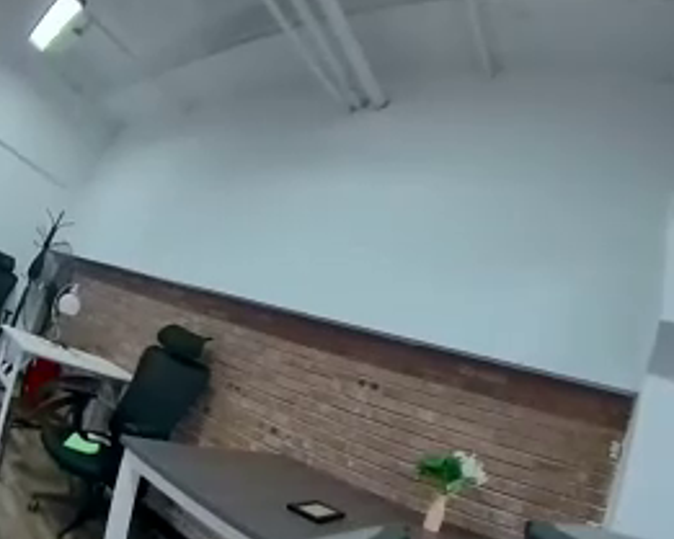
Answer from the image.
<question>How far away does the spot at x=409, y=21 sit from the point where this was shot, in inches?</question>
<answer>Seen from the camera, the spot at x=409, y=21 lies at a depth of 84.4 inches.</answer>
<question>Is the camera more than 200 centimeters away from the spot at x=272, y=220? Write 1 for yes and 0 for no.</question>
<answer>1</answer>
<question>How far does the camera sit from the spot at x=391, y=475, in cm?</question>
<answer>The spot at x=391, y=475 sits 145.1 centimeters from the camera.</answer>
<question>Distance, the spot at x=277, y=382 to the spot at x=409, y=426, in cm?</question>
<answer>Between the spot at x=277, y=382 and the spot at x=409, y=426, the distance is 76.7 centimeters.</answer>
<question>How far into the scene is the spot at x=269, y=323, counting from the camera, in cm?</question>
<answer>The spot at x=269, y=323 lies at roughly 220.8 centimeters from the camera.</answer>
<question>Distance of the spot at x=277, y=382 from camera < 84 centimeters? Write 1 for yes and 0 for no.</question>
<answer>0</answer>
